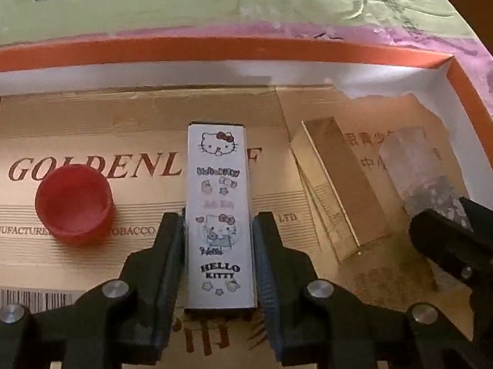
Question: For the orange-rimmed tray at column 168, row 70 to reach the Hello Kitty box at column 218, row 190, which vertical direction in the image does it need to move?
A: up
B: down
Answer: B

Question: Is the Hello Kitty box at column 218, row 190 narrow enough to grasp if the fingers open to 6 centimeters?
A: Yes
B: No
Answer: A

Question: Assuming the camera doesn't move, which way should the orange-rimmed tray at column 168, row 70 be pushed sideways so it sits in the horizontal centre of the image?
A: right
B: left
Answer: A

